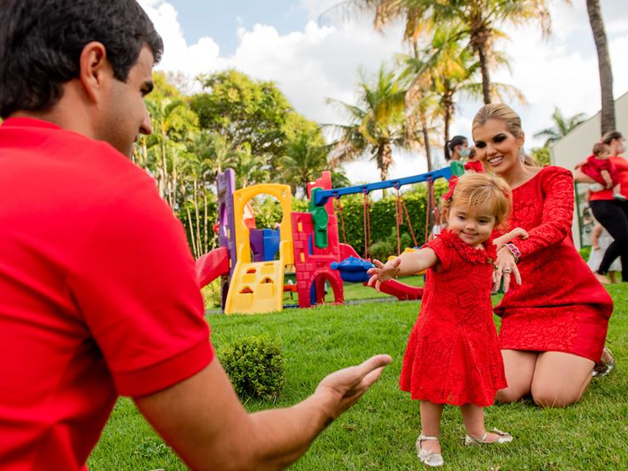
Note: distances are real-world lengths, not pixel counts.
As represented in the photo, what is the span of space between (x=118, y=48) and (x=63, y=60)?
0.36 feet

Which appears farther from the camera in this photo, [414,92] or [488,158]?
[414,92]

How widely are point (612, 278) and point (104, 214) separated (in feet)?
33.1

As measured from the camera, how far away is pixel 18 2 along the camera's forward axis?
1.02m

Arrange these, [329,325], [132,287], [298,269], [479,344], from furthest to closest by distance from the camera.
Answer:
[298,269]
[329,325]
[479,344]
[132,287]

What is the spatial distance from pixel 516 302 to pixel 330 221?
7.36 meters

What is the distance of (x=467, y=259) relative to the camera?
2949 millimetres

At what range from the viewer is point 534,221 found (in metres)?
3.84

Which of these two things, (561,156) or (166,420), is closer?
(166,420)

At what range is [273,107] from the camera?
129 ft

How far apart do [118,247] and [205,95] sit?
38.4 metres

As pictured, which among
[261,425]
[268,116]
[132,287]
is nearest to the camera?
[132,287]

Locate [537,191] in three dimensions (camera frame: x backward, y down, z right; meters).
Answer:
(-3.85, -0.30, 1.52)

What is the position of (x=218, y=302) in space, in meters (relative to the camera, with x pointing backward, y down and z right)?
(-12.69, 1.48, -2.13)

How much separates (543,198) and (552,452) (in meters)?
1.77

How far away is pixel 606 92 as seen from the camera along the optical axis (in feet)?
37.6

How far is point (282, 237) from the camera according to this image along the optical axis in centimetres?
1100

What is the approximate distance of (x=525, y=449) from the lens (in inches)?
109

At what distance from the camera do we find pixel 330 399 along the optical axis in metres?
1.18

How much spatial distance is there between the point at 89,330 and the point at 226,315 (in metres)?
7.24

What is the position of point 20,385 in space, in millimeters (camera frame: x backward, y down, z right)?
(-842, 220, -430)

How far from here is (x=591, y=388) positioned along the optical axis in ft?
12.2

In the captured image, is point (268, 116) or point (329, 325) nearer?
point (329, 325)
